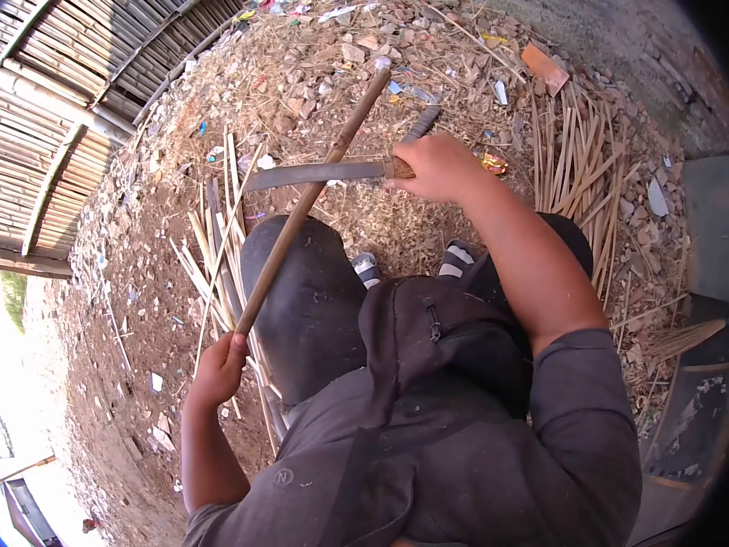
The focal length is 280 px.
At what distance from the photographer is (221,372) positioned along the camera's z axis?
1.097 feet

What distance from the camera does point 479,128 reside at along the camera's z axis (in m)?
0.786

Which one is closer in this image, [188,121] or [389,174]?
[389,174]

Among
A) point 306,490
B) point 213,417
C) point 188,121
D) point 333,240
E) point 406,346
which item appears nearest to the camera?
point 306,490

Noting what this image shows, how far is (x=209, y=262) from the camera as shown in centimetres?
83.7

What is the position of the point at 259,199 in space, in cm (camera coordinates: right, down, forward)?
(-34.6, -24.9, 86.6)

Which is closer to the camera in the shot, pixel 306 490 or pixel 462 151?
pixel 306 490

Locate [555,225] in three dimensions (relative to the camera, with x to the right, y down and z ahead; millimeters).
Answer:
(258, -62, 309)

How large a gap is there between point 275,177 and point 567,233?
439mm

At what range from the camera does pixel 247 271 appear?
0.410 metres

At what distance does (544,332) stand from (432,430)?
16.4cm

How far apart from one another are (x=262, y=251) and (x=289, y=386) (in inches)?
8.65

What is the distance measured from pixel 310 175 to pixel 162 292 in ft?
2.996

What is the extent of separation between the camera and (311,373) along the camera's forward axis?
407 mm

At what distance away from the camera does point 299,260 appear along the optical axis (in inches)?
15.62

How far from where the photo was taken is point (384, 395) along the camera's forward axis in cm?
22.1

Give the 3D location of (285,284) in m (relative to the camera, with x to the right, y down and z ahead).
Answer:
(-0.114, 0.016, 0.393)

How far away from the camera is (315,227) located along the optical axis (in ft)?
1.406

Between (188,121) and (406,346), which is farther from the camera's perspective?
(188,121)

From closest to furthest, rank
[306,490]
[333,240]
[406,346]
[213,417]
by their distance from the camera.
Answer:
[306,490] → [406,346] → [213,417] → [333,240]

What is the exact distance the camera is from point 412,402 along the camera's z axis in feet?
0.911

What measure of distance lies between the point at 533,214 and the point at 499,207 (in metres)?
0.044

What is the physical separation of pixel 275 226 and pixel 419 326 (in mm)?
260
